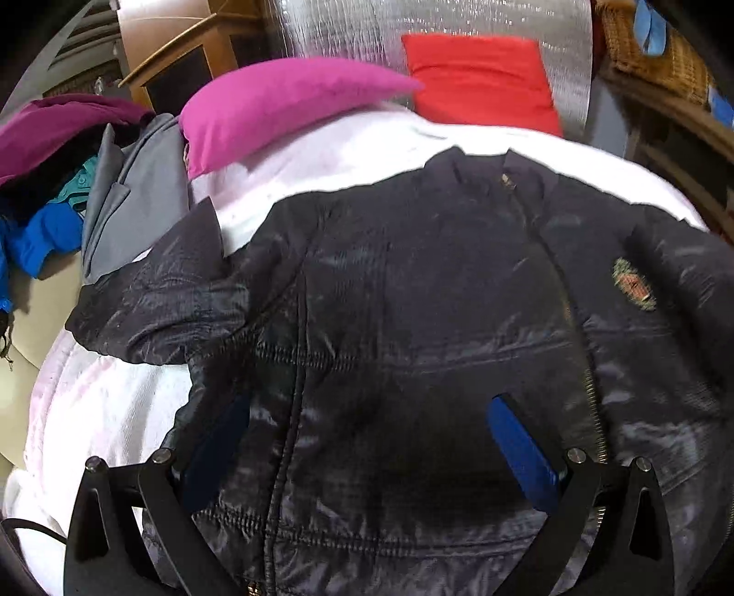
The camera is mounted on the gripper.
> Where along the depth axis is the black quilted jacket located at column 413, row 298, counting from the camera? I need it in cm. Digits only.
18.8
> Which is farther out, pixel column 395, row 493 or the pink pillow located at column 285, row 101?
pink pillow located at column 285, row 101
> Checking: how far is pixel column 348, row 163 from my camera right now? I need it in cm. Digits only.
40.6
> Identify the one closer to the camera: pixel column 324, row 419 or pixel column 369, row 205.
pixel column 324, row 419
> Is pixel column 263, row 173 nearer the camera than pixel column 153, row 316, or is it the reverse?
pixel column 153, row 316
> What's the length of the vector from the black quilted jacket located at column 413, row 298 to pixel column 266, row 93? I need it in cm. Digits only.
37.0
